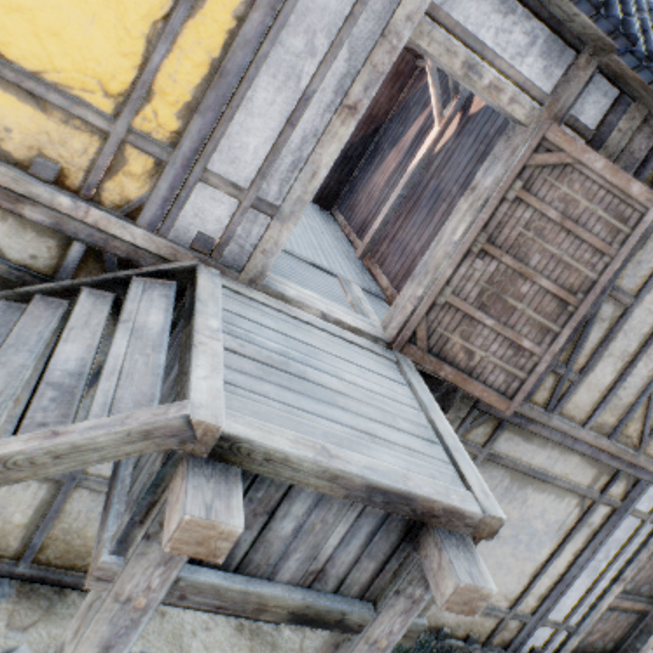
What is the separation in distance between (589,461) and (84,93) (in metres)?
5.73

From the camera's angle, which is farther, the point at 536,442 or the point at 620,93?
the point at 536,442

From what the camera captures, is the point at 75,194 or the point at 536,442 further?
the point at 536,442

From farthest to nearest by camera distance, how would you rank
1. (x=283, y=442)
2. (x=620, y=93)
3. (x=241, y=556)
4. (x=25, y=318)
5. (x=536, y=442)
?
(x=536, y=442)
(x=620, y=93)
(x=25, y=318)
(x=241, y=556)
(x=283, y=442)

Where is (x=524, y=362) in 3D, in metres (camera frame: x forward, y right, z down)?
(4.62, 1.68, 0.29)

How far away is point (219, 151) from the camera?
378 cm

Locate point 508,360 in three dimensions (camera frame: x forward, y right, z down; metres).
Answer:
(4.62, 1.55, 0.27)

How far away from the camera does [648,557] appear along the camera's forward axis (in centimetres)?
701

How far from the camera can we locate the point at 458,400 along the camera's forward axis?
5187 mm

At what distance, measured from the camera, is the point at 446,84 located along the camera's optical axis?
7454mm

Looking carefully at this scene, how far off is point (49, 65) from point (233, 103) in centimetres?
107

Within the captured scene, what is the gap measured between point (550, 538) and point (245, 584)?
457cm

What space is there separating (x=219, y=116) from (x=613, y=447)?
5109mm

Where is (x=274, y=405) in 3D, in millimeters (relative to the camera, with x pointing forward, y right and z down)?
(2970, -244, 387)

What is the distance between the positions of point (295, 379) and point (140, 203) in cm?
165

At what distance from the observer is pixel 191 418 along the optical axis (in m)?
2.47

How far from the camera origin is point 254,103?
3670 mm

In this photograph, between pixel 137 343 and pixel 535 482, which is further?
pixel 535 482

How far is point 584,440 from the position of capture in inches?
224

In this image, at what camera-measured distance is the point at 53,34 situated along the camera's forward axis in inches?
130

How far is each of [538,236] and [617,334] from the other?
1.68 metres

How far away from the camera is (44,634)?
15.8 ft

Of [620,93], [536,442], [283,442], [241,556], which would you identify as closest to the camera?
[283,442]
